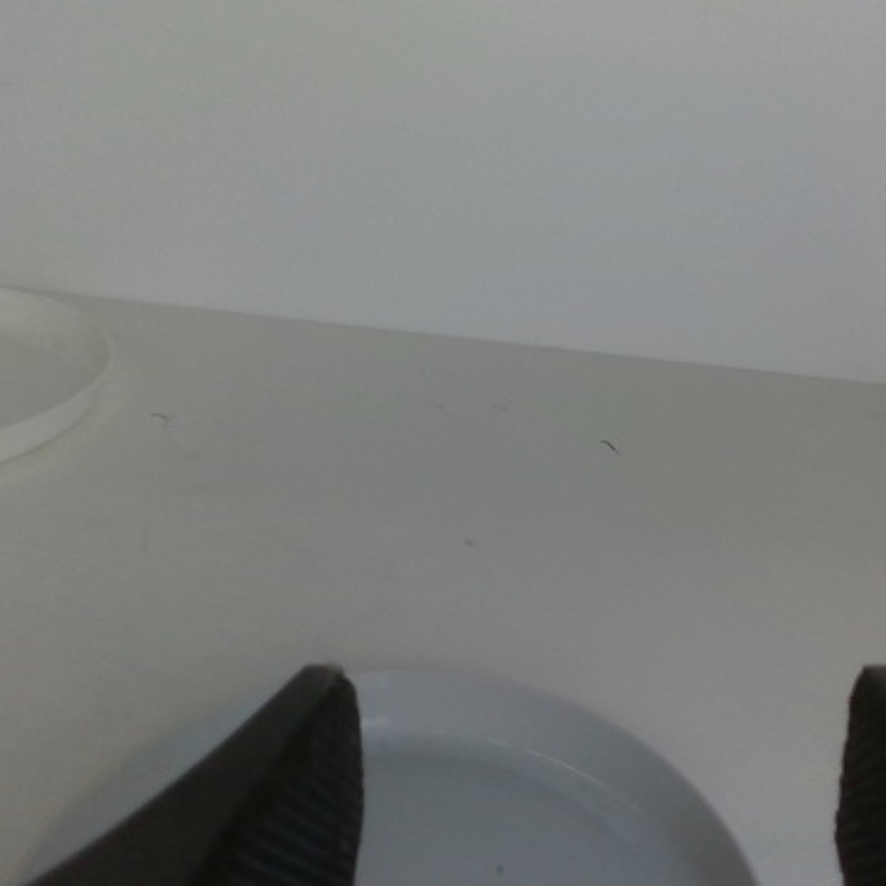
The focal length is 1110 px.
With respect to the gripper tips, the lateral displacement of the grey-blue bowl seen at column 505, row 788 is 2.1 centimeters to the left.
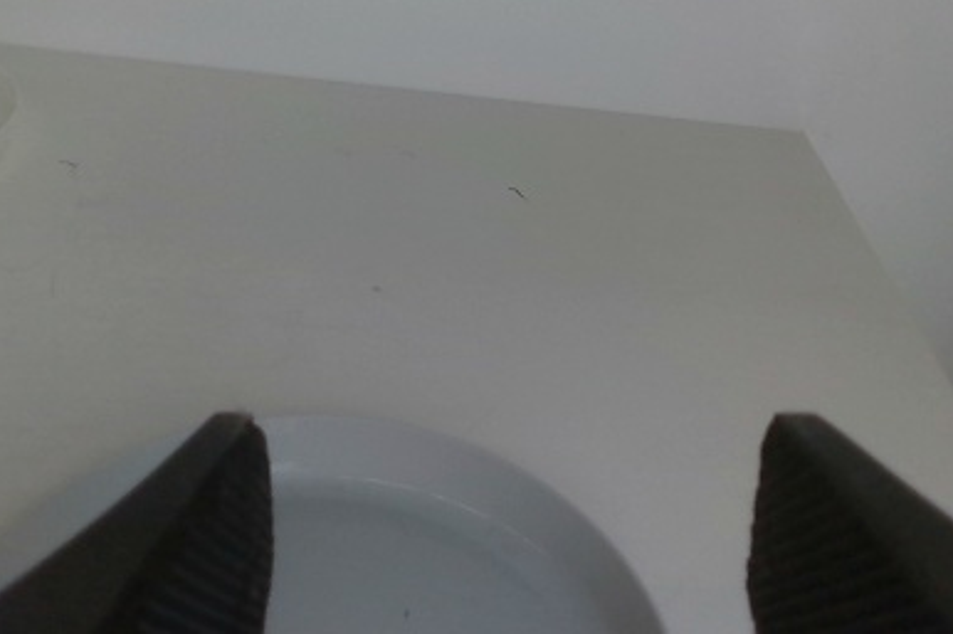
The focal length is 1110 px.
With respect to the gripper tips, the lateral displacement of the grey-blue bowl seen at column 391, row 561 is 2.8 centimeters to the left.
